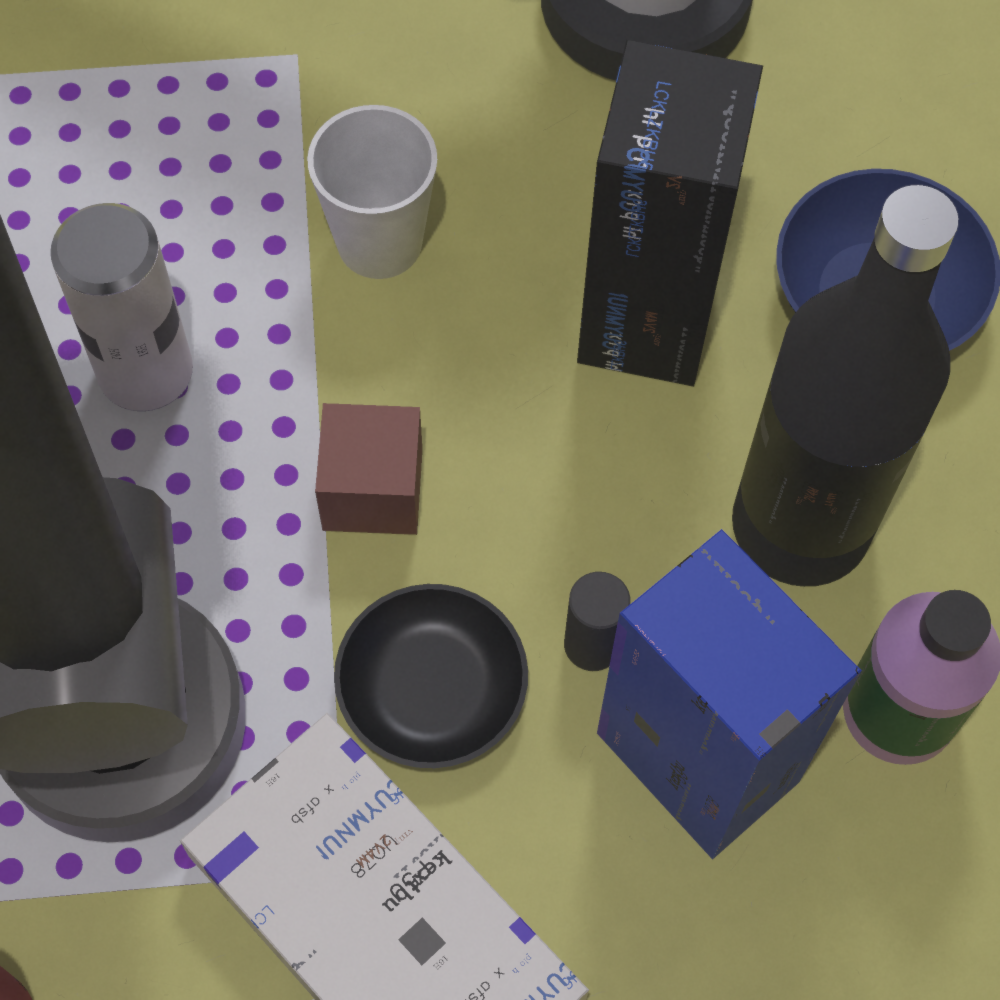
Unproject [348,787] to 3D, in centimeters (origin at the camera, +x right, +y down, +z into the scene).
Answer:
(-7.4, 14.0, 92.8)

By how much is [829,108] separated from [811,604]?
12.56 inches

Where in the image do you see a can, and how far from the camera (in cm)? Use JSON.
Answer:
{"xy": [123, 305], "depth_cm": 94.4}

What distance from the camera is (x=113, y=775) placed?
931mm

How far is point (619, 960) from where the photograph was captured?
932mm

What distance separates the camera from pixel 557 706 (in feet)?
3.23

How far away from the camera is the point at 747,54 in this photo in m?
1.16

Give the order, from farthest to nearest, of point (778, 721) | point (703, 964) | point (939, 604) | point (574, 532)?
point (574, 532) > point (703, 964) > point (939, 604) > point (778, 721)

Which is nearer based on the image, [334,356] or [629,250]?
[629,250]

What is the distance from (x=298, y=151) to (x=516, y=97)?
0.442 ft

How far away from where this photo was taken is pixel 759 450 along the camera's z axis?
3.060 feet

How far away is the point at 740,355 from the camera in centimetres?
107.0

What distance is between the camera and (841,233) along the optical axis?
3.587ft

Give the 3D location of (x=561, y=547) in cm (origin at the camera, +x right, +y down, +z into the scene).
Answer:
(3.3, 2.5, 102.1)

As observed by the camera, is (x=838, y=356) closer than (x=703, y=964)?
Yes

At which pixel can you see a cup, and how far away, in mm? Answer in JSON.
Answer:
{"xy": [373, 177], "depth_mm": 1081}

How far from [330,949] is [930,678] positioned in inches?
12.11

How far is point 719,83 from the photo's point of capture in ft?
2.97

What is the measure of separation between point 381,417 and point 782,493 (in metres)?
0.21
